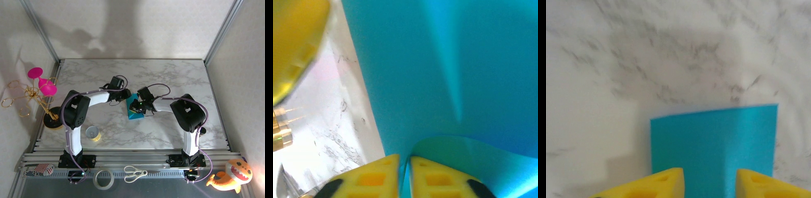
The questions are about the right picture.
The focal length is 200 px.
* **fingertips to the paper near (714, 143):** Right: 0.2 cm; up: 0.0 cm; forward: 2.8 cm.
